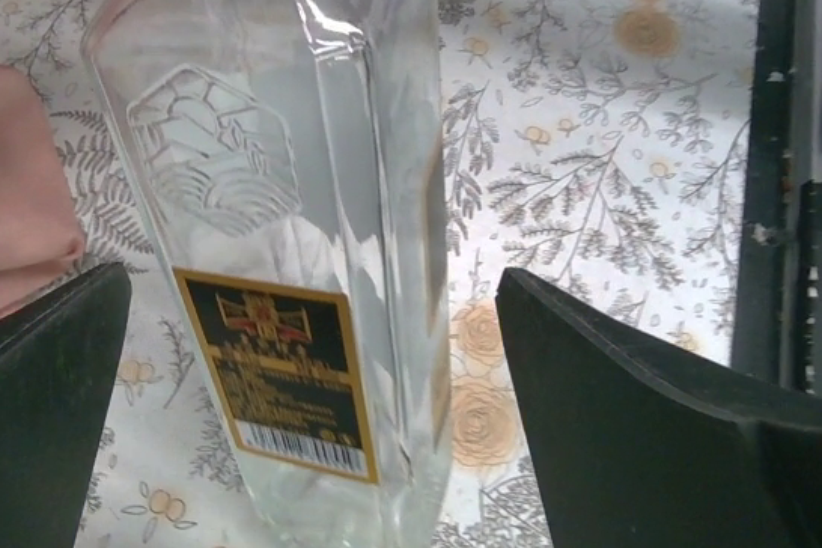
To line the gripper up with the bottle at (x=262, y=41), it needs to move 0.9cm left.
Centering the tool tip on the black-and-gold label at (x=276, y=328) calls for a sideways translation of 0.9cm left.
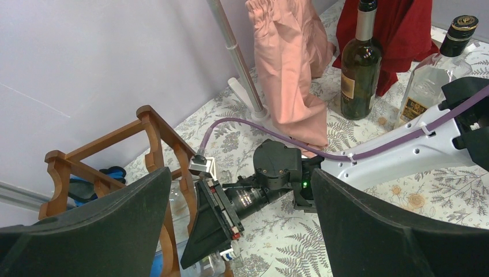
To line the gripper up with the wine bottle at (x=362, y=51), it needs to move 22.1cm right.
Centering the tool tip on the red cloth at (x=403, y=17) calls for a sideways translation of 26.8cm right.
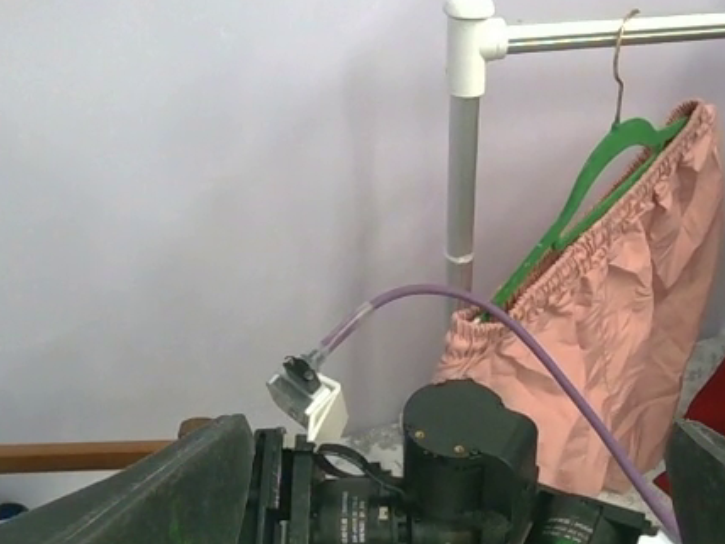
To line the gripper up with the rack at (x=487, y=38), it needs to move 1.0cm right.
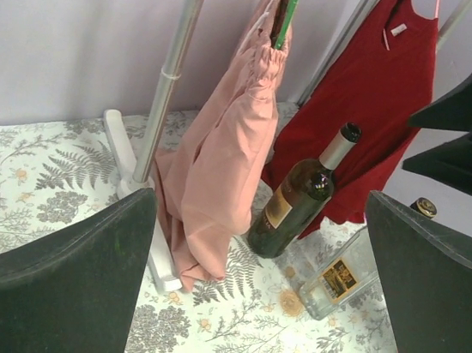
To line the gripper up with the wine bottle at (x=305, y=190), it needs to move 5.6cm right.
